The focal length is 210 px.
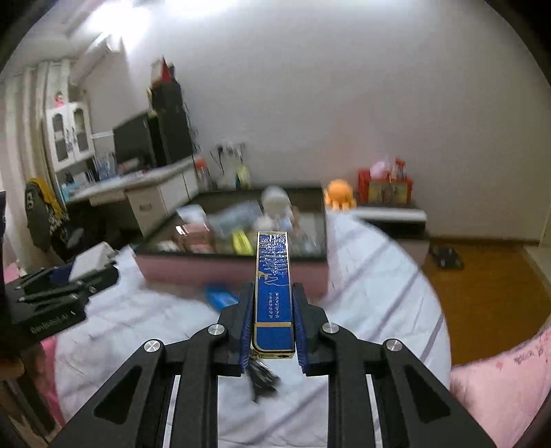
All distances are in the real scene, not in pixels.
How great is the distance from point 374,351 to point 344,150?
1.382 meters

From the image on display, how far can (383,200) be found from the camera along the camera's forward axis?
1.130 meters

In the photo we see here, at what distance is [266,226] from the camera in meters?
0.318

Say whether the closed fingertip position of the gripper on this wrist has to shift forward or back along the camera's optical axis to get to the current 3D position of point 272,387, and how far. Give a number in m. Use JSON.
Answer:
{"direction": "forward", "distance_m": 0.019}

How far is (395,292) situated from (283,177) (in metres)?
1.295

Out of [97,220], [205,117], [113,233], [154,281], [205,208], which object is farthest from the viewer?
[113,233]

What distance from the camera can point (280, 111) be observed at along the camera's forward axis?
1.186m

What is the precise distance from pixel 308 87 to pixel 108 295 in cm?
138.8

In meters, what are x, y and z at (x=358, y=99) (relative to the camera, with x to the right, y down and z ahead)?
(0.542, -0.850, 1.035)

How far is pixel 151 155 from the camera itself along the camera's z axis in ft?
3.764

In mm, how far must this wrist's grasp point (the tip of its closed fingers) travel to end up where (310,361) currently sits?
66

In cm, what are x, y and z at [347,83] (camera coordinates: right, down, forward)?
(47.0, -93.9, 99.6)

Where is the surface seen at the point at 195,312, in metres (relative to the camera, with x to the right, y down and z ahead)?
(-0.091, 0.092, 0.235)

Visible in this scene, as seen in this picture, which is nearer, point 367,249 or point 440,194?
point 367,249

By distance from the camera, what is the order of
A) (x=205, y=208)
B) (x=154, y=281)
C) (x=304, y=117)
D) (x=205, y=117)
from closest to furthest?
(x=154, y=281) < (x=205, y=208) < (x=304, y=117) < (x=205, y=117)

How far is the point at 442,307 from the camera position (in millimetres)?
866

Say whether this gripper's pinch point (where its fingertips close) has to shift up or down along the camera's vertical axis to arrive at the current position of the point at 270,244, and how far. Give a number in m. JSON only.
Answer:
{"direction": "up", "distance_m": 0.031}

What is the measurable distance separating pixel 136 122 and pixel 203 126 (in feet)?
1.849

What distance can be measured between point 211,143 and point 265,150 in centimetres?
40.8

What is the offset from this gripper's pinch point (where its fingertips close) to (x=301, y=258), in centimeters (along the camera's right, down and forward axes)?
(3.1, -1.3, 9.1)

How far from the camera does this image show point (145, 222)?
118.6cm

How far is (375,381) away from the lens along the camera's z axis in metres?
0.059

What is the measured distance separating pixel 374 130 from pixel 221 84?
1.053 meters

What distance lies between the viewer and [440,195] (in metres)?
1.191

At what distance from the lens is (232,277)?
0.821ft

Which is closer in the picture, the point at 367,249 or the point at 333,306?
the point at 333,306

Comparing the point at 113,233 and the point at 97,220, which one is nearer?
the point at 97,220
